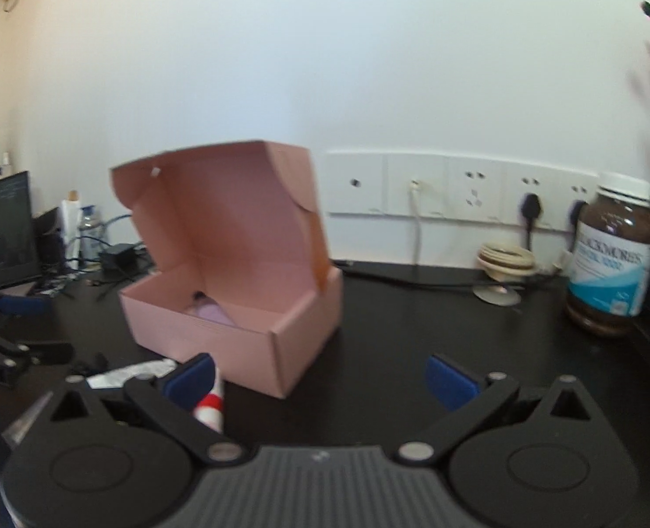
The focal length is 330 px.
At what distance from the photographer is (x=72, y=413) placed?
5.5 centimetres

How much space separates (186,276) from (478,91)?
445mm

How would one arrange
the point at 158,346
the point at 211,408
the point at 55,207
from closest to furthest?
1. the point at 211,408
2. the point at 158,346
3. the point at 55,207

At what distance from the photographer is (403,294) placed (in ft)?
1.21

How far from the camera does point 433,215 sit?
0.44m

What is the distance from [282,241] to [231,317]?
0.323 ft

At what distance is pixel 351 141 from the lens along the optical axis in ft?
1.45

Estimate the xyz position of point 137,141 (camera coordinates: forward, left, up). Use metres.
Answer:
(0.544, 0.377, 0.253)

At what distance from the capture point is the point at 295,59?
0.42 meters

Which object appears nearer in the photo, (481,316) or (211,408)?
(211,408)

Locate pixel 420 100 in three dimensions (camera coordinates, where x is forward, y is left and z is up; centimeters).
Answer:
(39.4, -13.1, 22.7)

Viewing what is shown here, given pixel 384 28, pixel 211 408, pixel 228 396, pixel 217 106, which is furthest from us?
pixel 217 106

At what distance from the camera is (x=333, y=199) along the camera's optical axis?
47.3 centimetres

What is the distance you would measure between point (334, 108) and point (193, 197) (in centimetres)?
25.6

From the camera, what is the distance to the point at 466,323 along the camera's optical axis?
301 mm

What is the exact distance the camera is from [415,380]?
8.97 inches

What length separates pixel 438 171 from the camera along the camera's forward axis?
416 mm

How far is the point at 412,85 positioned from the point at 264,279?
1.071ft

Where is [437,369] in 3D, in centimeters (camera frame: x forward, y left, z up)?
(11.1, -4.2, -3.9)

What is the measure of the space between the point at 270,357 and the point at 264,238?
0.460 feet

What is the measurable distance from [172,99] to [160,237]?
362 mm

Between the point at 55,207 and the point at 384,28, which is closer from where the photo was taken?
the point at 384,28
